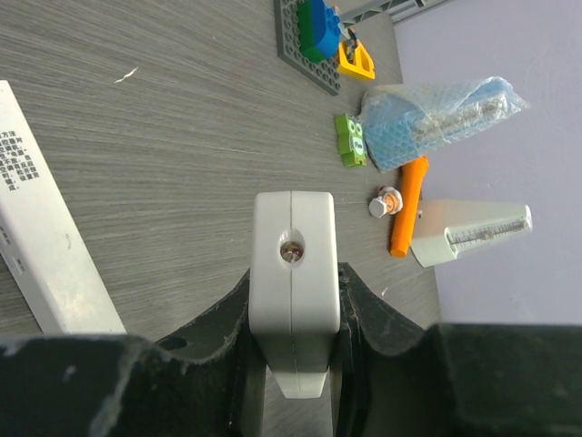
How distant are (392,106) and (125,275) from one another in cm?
46.1

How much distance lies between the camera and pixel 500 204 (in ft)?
2.167

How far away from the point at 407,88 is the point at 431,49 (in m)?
0.344

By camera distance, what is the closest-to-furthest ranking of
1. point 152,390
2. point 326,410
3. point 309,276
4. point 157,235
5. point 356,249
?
point 152,390 < point 309,276 < point 157,235 < point 326,410 < point 356,249

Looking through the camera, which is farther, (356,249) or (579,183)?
(579,183)

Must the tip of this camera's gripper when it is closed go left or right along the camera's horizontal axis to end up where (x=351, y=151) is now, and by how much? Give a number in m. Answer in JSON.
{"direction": "right", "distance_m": 0.077}

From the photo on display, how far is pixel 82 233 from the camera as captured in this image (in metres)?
0.238

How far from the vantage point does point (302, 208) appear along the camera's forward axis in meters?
0.100

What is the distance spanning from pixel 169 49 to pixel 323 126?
9.38 inches

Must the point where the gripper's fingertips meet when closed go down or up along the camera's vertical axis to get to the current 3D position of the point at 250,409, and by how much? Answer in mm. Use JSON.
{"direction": "down", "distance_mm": 24}

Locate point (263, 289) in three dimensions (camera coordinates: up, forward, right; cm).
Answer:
(-1.7, 9.4, -0.6)

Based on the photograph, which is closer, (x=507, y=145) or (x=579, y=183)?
(x=579, y=183)

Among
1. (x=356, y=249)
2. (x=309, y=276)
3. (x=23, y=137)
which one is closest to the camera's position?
(x=309, y=276)

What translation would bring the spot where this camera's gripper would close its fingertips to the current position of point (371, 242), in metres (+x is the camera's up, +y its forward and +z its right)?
(-0.017, 0.423, 0.114)

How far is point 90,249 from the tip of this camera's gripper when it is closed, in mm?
154

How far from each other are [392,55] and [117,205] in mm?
725

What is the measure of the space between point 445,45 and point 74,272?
0.869 metres

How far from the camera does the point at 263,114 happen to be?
404 mm

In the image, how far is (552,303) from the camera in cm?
73.2

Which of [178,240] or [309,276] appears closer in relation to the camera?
[309,276]

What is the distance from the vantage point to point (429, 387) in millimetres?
39

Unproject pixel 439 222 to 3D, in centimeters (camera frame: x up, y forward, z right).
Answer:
(-0.7, 69.5, 26.9)

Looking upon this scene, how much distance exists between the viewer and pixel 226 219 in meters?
0.337

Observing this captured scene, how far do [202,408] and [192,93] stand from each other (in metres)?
0.311

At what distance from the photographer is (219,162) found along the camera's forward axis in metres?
0.342

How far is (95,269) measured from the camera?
21.5 centimetres

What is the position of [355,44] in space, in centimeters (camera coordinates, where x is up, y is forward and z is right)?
(25.8, 57.6, 9.5)
